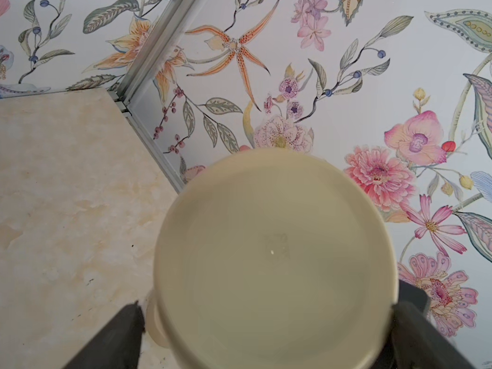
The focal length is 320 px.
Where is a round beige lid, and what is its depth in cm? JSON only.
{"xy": [278, 282], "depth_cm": 9.4}
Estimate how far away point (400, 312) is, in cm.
9.1
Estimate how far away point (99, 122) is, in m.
0.633
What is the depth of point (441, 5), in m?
0.462
